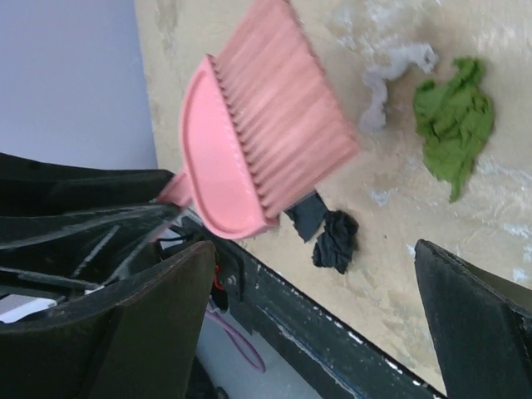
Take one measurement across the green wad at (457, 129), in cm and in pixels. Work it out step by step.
True span ≈ 3.9 cm
Edges: (424, 137), (493, 122)
Apparent span = √((493 - 424)² + (137 - 122)²) = 71 px
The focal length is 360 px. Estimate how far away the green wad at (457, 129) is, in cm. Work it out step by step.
Depth = focal length · true span / apparent span = 360 · 3.9 / 71 = 19.8 cm
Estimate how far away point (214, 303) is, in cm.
60.6
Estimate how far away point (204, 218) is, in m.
0.213
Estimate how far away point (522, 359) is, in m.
0.070
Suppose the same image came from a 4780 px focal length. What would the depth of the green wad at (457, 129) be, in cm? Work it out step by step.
Depth = focal length · true span / apparent span = 4780 · 3.9 / 71 = 262.6 cm
